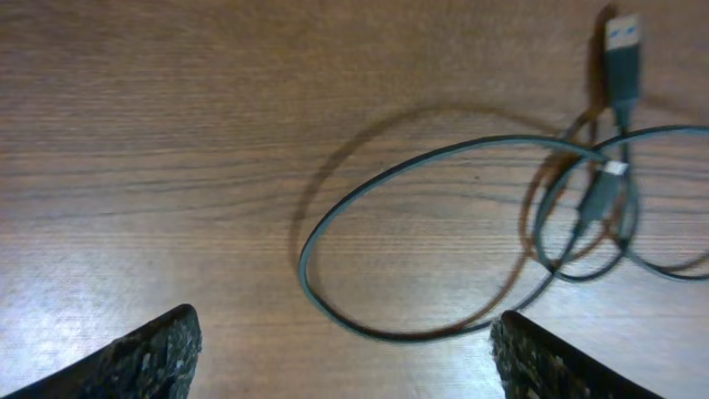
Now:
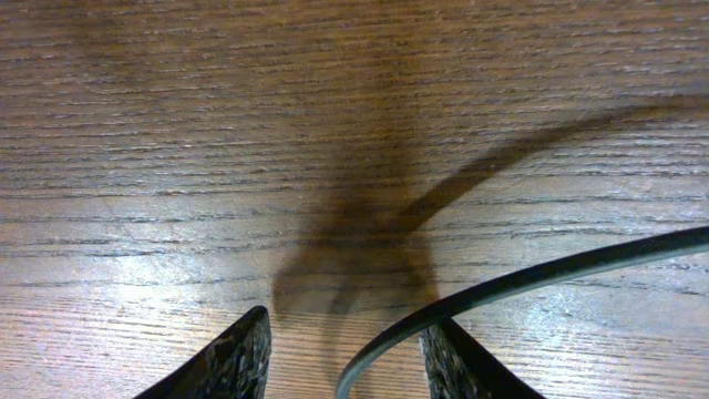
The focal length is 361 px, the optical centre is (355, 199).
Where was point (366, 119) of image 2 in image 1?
[314, 113]
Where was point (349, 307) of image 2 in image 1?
[305, 216]
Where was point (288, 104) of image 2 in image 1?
[277, 105]
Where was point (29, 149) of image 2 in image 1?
[128, 128]
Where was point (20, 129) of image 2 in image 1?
[126, 116]
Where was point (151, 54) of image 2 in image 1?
[210, 80]
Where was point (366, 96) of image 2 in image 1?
[314, 102]
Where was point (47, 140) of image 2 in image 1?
[141, 122]
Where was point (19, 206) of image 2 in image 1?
[112, 162]
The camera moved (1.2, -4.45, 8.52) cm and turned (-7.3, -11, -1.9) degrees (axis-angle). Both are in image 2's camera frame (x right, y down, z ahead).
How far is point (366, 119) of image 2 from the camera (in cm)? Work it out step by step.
Same point in image 1: (314, 113)
Lens distortion: small
Corrected for the turn = (314, 113) rotated by (7.3, 11, 1.9) degrees = (387, 63)
Parallax in y = 63 - 119 = -56 px
Pixels from centre = 63 - 199 = -136 px
Depth = (focal length · move down - pixels from centre · move ahead) / parallax = (361 · (-4.45) - (-136) · 8.52) / (-56) = (-1606.45 - (-1158.72)) / (-56) = -447.73 / (-56) = 8.0 cm
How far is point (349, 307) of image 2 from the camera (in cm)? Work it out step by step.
Same point in image 1: (305, 216)
Lens distortion: small
Corrected for the turn = (305, 216) rotated by (7.3, 11, 1.9) degrees = (375, 169)
Parallax in y = 169 - 307 = -138 px
Pixels from centre = 169 - 199 = -30 px
Depth = (focal length · move down - pixels from centre · move ahead) / parallax = (361 · (-4.45) - (-30) · 8.52) / (-138) = (-1606.45 - (-255.6)) / (-138) = -1350.85 / (-138) = 9.8 cm
